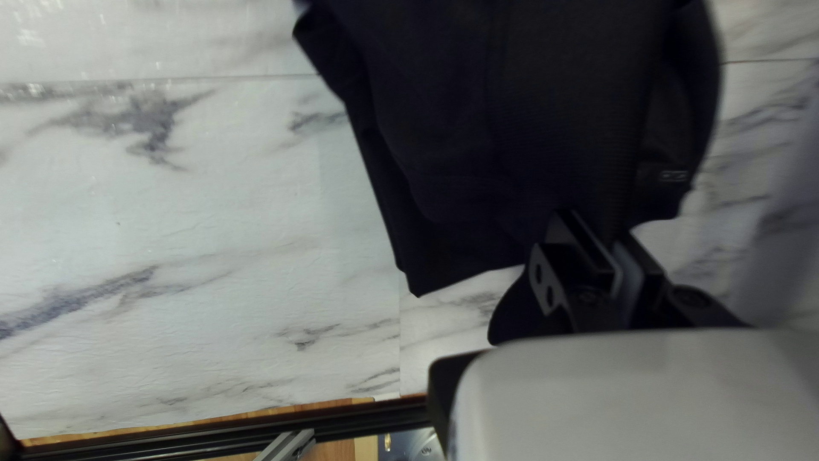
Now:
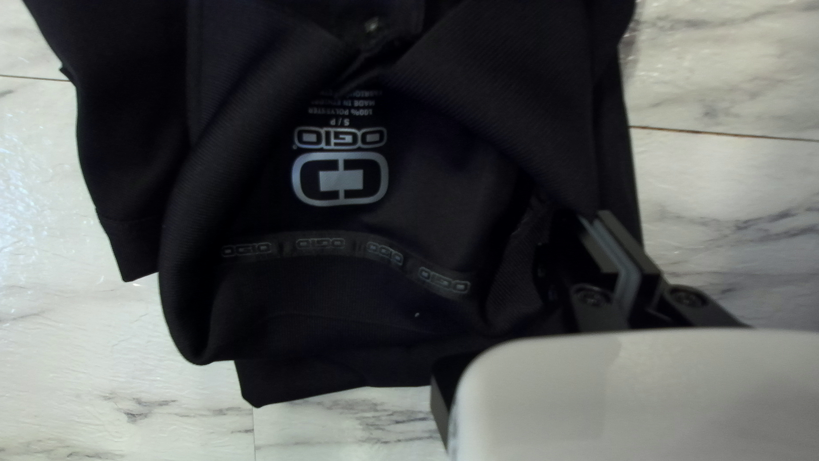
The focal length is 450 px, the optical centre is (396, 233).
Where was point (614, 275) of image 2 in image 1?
on the gripper
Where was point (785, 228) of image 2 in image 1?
[756, 120]
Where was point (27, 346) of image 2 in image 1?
[212, 305]
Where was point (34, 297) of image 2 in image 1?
[222, 262]
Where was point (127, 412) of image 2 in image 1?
[296, 344]
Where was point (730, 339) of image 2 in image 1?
on the gripper
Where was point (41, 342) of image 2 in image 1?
[225, 299]
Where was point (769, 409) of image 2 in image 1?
on the gripper
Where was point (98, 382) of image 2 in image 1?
[273, 323]
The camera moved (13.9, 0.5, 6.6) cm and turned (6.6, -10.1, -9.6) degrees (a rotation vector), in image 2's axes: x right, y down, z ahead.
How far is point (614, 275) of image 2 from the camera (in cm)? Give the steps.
Same point in image 1: it moves with the camera, so can't triangulate
Estimated depth ≈ 11.8 cm
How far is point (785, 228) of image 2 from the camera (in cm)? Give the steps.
Same point in image 1: (756, 120)
Lens distortion: small
With the camera's turn undone = (756, 120) rotated by (-6.6, 10.1, 9.6) degrees = (914, 237)
Shift in x = 914 - 785 = 129 px
Pixels from centre = 914 - 396 = 518 px
Depth = (focal length * move right - pixels from centre * move ahead) / shift = (450 * 13.9 - 518 * 6.6) / 129 = (6255 - 3418.8) / 129 = 2836.2 / 129 = 22.0 cm
